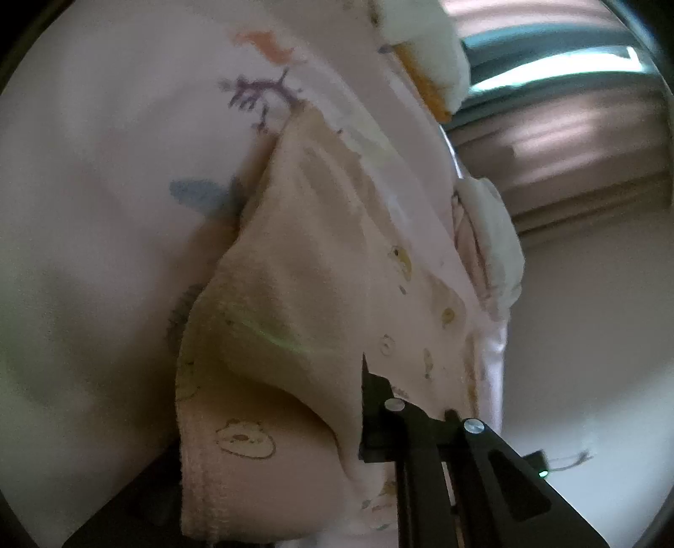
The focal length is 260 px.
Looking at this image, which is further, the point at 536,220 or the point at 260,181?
the point at 536,220

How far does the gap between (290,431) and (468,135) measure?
124.3 centimetres

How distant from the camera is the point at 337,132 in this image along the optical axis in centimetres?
19.2

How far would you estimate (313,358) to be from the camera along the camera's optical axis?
67mm

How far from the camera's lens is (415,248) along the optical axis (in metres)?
0.272

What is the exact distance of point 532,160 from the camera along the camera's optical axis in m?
0.897

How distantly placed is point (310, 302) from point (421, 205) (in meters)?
0.287

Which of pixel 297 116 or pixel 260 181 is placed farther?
pixel 297 116

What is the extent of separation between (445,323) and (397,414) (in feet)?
0.595

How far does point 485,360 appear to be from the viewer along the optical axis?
0.530 metres

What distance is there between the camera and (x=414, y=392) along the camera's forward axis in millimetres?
147

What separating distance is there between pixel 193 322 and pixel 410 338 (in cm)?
13.7

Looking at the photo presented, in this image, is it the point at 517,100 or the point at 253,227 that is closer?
the point at 253,227

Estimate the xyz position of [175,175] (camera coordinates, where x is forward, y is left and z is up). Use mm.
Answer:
(72, 56, 40)

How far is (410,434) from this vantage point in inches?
2.63

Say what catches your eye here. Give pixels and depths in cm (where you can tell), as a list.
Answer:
- pink bedspread [105, 169]
- cream printed garment [295, 295]: 7.4 cm

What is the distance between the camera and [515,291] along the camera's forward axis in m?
0.452

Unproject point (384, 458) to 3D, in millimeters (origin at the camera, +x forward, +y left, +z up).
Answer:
(69, -15, -53)
